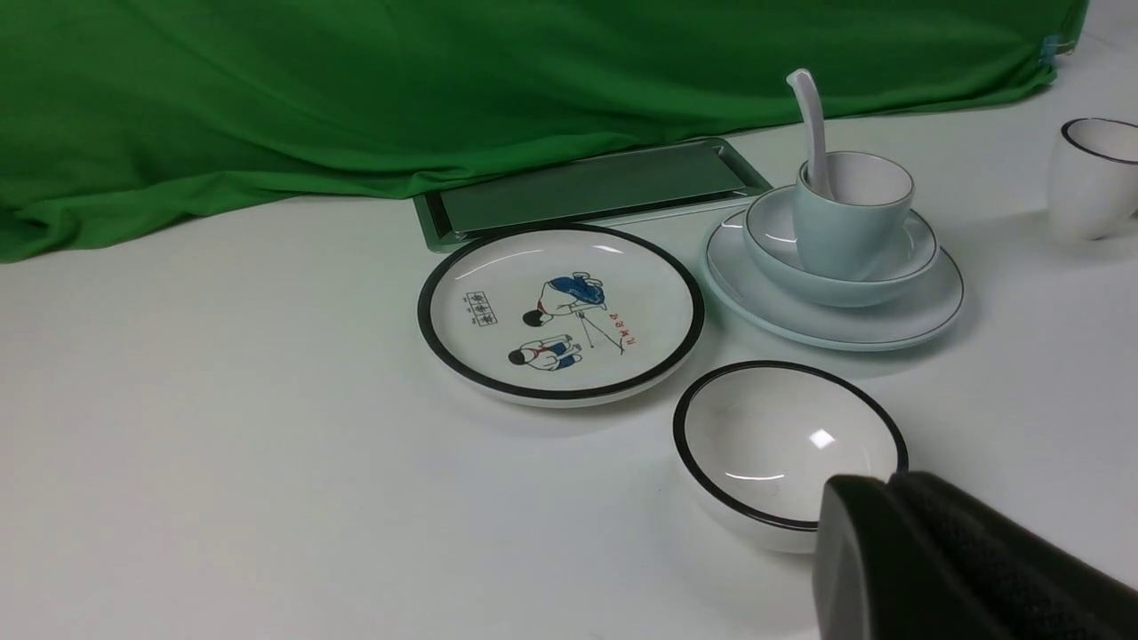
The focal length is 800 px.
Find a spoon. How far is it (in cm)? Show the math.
Location: (800, 81)
Edges: (799, 68), (825, 197)
Apparent span = √((825 - 799)² + (197 - 68)²) = 132 px
True span ≈ 9.0 cm
Depth = focal length × true span / apparent span = 800 × 9.0 / 132 = 54.5 cm
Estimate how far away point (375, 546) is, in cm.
42.5
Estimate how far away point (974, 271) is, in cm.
62.6
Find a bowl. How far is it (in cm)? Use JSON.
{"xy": [780, 428], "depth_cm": 45.6}
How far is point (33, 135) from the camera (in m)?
0.597
